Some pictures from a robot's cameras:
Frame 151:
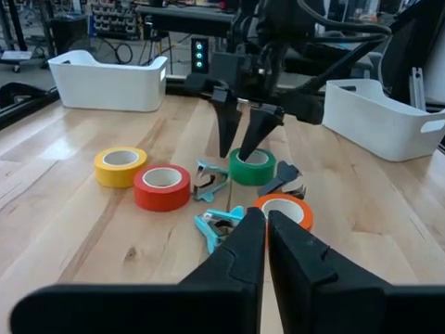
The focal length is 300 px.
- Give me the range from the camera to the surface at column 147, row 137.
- 42.4 cm.
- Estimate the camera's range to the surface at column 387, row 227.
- 27.5 cm.
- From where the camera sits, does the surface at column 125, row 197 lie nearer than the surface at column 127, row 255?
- No.
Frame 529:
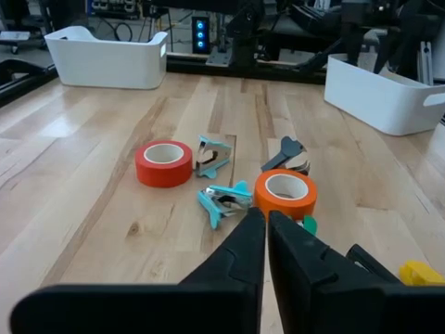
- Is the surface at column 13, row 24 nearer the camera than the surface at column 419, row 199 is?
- No.
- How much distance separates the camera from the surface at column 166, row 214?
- 24.5 cm.
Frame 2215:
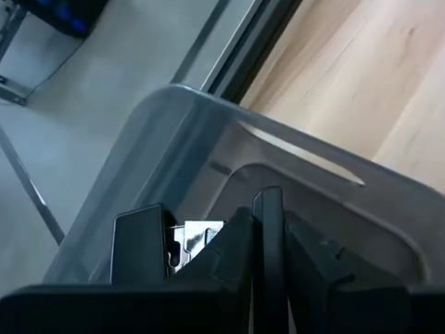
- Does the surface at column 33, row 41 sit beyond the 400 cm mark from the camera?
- No.
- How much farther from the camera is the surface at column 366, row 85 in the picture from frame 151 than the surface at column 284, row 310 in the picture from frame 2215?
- 44.6 cm.
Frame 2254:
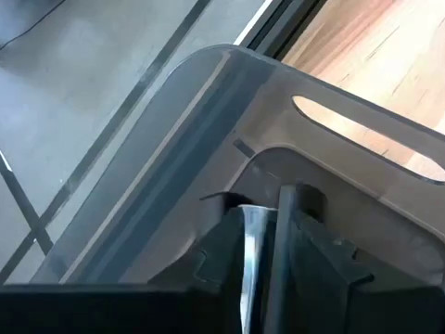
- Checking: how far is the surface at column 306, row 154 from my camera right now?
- 17.0 cm.
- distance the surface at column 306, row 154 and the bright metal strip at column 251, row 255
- 9.5 cm.
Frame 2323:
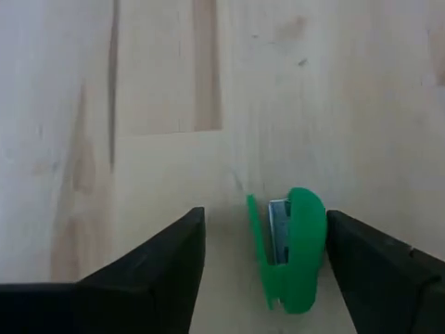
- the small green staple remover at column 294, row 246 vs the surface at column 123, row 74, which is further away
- The surface at column 123, row 74.
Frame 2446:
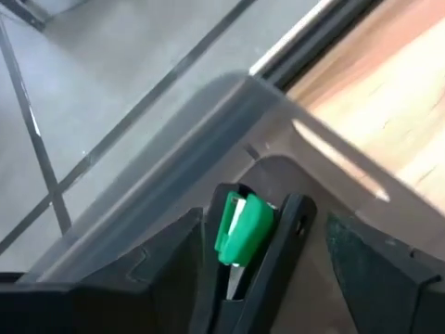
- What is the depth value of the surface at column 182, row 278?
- 7.8 cm.
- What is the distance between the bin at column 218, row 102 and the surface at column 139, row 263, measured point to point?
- 16.1 cm.
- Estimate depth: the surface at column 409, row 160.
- 17.5 cm.
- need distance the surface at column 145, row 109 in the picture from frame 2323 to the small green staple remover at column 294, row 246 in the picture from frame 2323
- 7.8 cm.
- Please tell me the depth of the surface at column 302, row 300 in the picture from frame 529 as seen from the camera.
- 6.5 cm.
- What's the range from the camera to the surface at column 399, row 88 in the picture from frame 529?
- 38.0 cm.
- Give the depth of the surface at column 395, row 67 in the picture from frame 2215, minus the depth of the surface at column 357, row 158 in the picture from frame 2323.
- 5.2 cm.
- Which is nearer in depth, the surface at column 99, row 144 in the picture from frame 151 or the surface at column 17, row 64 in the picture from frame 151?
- The surface at column 99, row 144 in the picture from frame 151.
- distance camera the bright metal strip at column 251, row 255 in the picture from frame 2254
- 9.1 cm.
